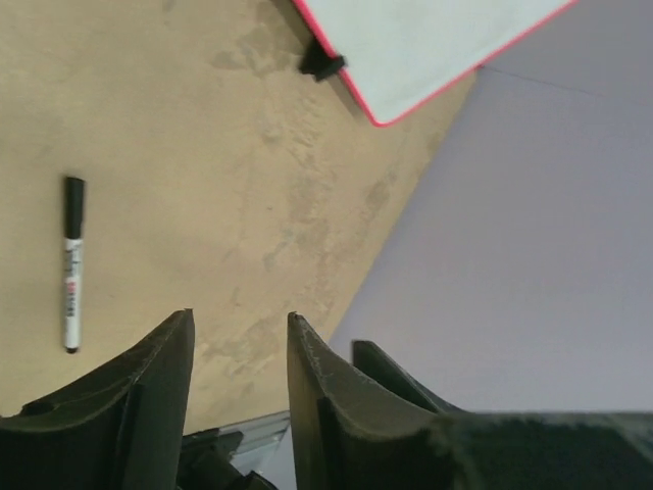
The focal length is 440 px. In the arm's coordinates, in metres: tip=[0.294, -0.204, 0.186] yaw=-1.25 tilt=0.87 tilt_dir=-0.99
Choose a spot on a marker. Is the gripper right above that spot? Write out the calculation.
Marker: pixel (72, 191)
Going straight down, the gripper lands at: (4, 163)
Error right in the image ~ 0.031 m
Error up in the image ~ -0.028 m
Image right, in the arm's axes = (cos(yaw), sin(yaw)) = (cos(-1.25), sin(-1.25)) = (0.315, -0.949)
Image up, in the arm's axes = (-sin(yaw), cos(yaw)) = (0.949, 0.315)
Move = error right * image right + error up * image up = 0.031 * (0.315, -0.949) + (-0.028) * (0.949, 0.315) = (-0.017, -0.038) m
New position = tip + move = (0.294, -0.204) + (-0.017, -0.038) = (0.277, -0.242) m
Distance to move = sqrt((-0.017)**2 + (-0.038)**2) = 0.042 m
Lined up (within 0.02 m)? 0.042 >= 0.02, so no
